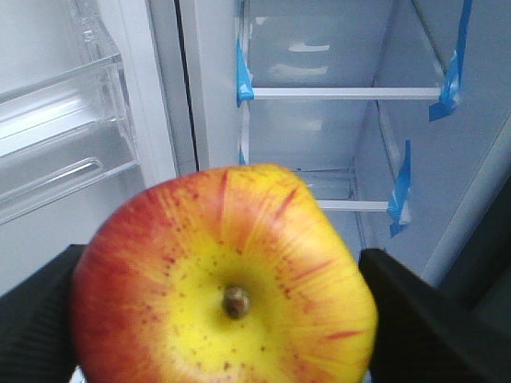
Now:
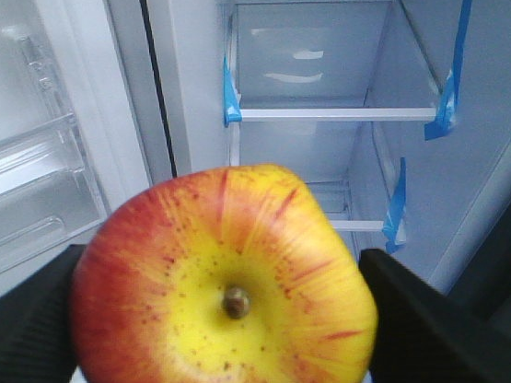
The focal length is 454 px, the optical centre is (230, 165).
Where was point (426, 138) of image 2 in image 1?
[431, 119]
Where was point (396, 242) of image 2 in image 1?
[400, 222]
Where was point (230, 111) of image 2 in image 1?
[243, 90]
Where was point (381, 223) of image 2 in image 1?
[386, 203]
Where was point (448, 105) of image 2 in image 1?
[452, 85]
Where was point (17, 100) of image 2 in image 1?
[60, 54]
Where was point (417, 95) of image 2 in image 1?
[422, 78]
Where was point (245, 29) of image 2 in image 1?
[257, 15]
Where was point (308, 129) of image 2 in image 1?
[315, 116]
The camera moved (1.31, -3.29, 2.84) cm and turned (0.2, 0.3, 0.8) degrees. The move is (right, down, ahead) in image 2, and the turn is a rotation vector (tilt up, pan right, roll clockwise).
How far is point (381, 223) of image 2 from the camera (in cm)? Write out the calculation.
Match in image 1: (386, 203)
Lens distortion: small
Corrected for the turn = (386, 203) rotated by (-0.2, -0.3, -0.8) degrees = (384, 202)
Parallax in y = 202 − 223 = -21 px
Pixels from centre = 202 − 165 = 37 px
Depth = (focal length × move down − pixels from centre × move ahead) / parallax = (454 × (-3.29) − 37 × 2.84) / (-21) = (-1493.66 − 105.08) / (-21) = -1598.74 / (-21) = 76.1 cm
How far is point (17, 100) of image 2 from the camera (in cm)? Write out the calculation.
Match in image 1: (60, 54)
Lens distortion: small
Corrected for the turn = (60, 54) rotated by (-0.2, -0.3, -0.8) degrees = (56, 58)
Parallax in y = 58 − 100 = -42 px
Pixels from centre = 58 − 165 = -107 px
Depth = (focal length × move down − pixels from centre × move ahead) / parallax = (454 × (-3.29) − (-107) × 2.84) / (-42) = (-1493.66 − (-303.88)) / (-42) = -1189.78 / (-42) = 28.3 cm
